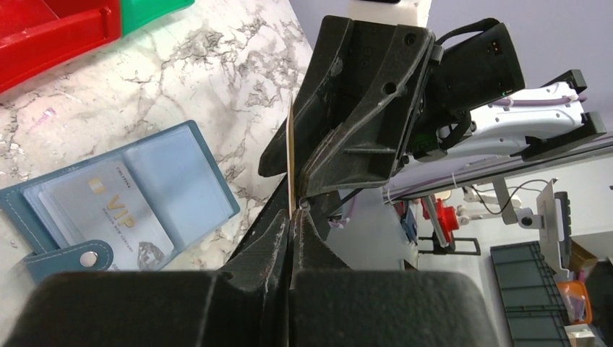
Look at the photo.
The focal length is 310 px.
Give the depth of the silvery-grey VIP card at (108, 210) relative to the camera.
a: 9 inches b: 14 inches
a
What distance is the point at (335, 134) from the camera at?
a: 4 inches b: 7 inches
b
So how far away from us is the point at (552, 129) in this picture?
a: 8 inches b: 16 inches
b
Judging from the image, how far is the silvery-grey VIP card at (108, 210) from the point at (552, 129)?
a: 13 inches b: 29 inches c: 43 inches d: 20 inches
d
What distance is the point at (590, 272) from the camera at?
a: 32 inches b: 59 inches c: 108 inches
c
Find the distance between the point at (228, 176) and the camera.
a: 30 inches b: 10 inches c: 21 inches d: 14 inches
d
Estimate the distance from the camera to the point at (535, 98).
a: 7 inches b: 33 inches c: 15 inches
c
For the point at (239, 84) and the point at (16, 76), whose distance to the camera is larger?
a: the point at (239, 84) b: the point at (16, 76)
a
